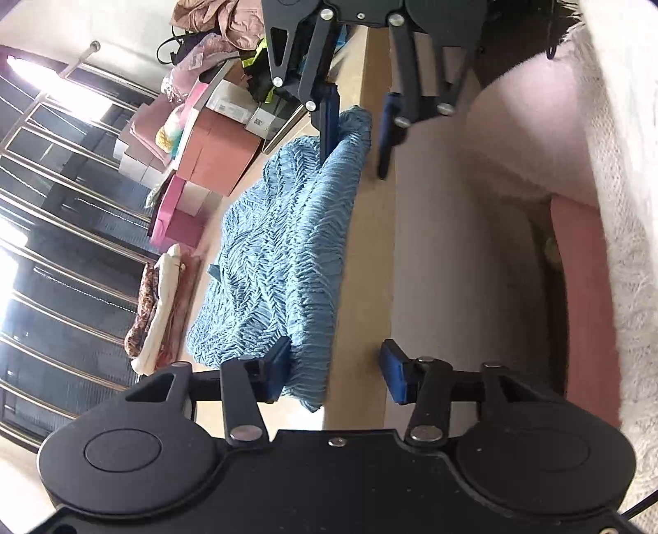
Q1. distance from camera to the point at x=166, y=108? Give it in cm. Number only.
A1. 65.1

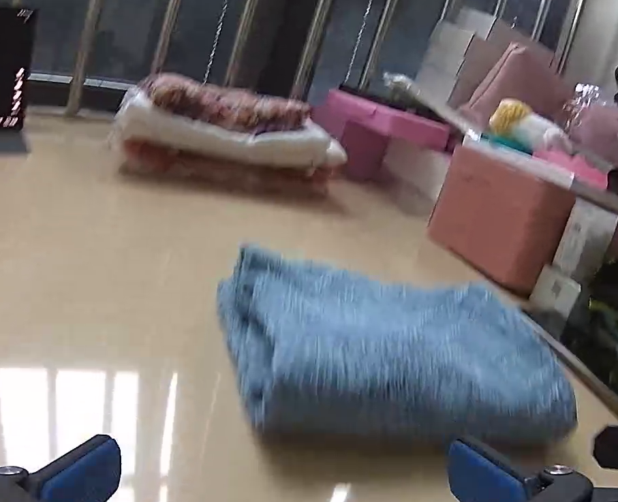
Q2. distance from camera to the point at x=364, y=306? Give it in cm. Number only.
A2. 29.0

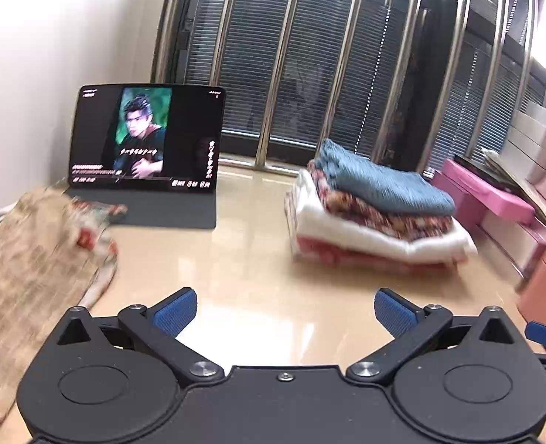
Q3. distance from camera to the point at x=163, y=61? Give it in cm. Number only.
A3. 51.1

